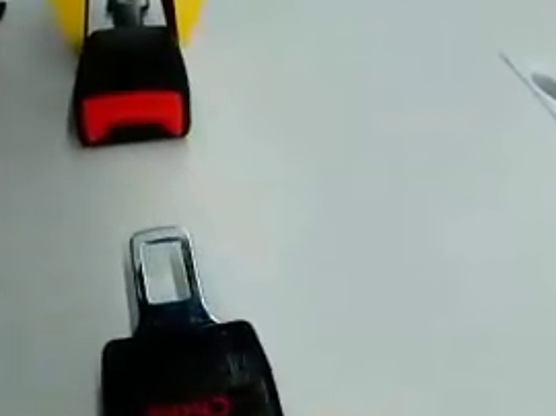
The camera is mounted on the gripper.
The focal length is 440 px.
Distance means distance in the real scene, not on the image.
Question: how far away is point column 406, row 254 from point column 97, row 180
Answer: About 13.7 centimetres

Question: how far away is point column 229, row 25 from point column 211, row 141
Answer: About 11.4 centimetres

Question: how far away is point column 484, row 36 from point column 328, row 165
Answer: About 27.8 centimetres

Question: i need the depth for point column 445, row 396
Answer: About 14.9 centimetres

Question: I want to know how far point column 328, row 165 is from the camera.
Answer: About 20.7 centimetres

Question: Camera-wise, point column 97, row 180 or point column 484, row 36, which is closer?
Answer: Point column 97, row 180

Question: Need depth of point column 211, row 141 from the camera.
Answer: About 20.3 centimetres

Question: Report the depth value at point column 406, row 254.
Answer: About 18.5 centimetres

